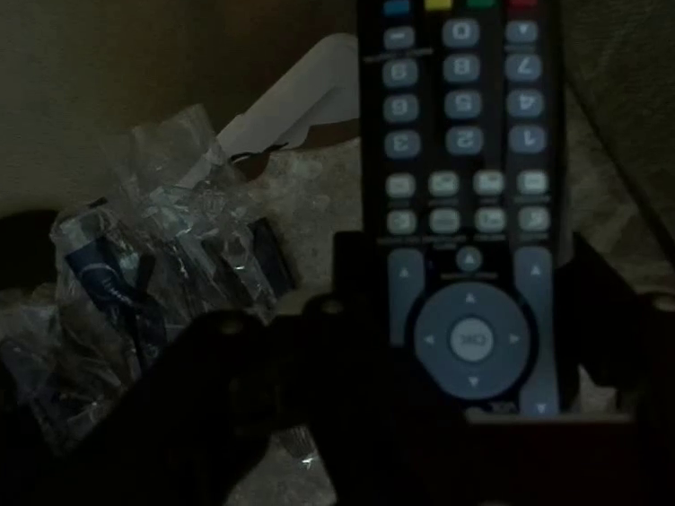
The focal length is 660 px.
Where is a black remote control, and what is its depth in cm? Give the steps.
Position in the image: (458, 2)
Edge pixels: (362, 163), (563, 158)
Apparent size = √((563 - 362)² + (163 - 158)²) = 201 px
Physical size ≈ 4.5 cm
Depth = focal length × physical size / apparent size = 660 × 4.5 / 201 = 14.8 cm
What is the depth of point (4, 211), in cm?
104.1
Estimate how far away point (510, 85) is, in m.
0.147
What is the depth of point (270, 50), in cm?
97.0
